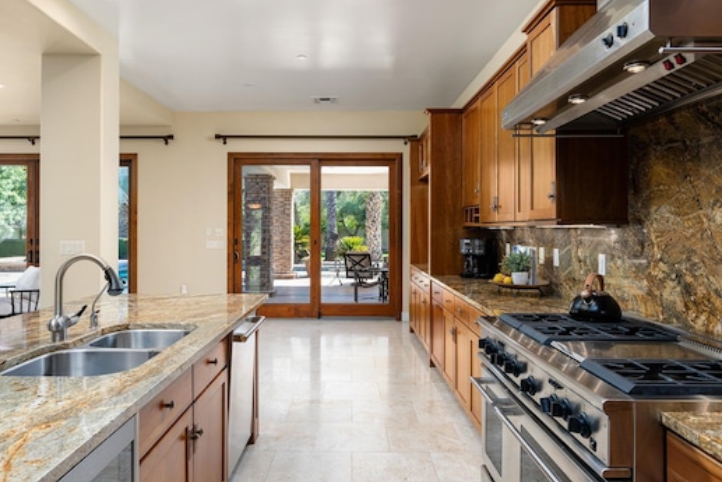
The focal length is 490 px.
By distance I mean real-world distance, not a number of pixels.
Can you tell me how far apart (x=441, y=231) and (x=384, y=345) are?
1.58 m

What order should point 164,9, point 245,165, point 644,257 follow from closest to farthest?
point 644,257 < point 164,9 < point 245,165

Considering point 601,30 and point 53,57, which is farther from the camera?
point 53,57

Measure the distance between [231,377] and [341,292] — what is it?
4.68 metres

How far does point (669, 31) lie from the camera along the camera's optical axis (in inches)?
48.9

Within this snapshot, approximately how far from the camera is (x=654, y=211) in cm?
234

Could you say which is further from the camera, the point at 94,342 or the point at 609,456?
the point at 94,342

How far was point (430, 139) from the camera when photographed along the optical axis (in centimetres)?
485

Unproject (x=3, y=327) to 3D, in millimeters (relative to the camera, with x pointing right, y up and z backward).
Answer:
(-1578, -381, -2143)

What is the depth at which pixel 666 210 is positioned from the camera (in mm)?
2240

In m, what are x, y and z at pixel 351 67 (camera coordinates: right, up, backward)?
(-0.10, 1.76, -4.94)

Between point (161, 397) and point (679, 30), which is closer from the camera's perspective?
point (679, 30)

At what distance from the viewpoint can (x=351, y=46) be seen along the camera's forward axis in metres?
4.34

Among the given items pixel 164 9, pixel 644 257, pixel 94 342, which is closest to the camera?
pixel 94 342

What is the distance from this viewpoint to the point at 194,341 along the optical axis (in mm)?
1922

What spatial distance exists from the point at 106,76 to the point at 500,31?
127 inches

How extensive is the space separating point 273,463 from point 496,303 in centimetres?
158

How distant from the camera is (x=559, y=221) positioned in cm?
262

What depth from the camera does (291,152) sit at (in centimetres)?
692

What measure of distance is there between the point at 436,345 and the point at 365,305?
2681 mm

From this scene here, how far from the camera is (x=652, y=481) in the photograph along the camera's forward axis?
1.28m

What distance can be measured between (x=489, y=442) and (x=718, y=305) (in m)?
1.11

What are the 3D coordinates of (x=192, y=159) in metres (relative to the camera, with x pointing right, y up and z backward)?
(-2.41, 1.16, -6.91)
